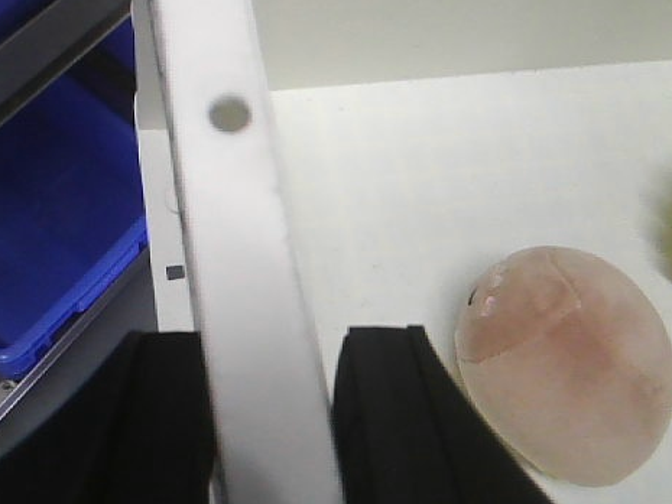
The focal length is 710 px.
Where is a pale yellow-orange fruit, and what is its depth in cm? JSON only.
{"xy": [562, 347], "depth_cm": 27.0}
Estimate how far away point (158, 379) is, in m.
0.091
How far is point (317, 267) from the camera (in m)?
0.315
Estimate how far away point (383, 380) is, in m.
0.089
